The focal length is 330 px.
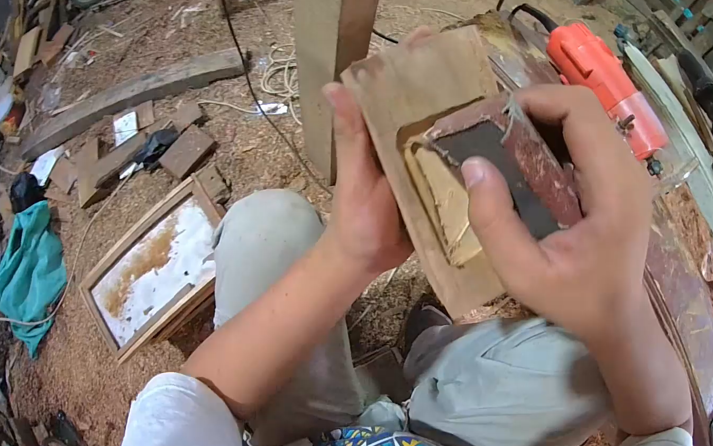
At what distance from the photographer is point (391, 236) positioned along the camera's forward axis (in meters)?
0.21

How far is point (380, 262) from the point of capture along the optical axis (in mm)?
226

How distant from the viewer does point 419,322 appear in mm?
747

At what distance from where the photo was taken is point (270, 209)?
324 millimetres

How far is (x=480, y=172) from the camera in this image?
135 mm

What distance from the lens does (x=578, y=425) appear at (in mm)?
220

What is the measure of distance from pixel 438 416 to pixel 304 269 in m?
0.28

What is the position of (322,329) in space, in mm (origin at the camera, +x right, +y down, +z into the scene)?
(-29, 83, 248)

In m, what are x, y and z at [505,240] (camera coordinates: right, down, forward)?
(0.063, 0.007, 0.129)

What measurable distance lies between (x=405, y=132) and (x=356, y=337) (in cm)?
71.6

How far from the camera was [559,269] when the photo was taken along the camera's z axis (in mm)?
122

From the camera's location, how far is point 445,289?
19.6 centimetres

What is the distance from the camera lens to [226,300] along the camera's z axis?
32.4 cm

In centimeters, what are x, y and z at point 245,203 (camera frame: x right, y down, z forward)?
(-11.9, -2.2, 33.4)
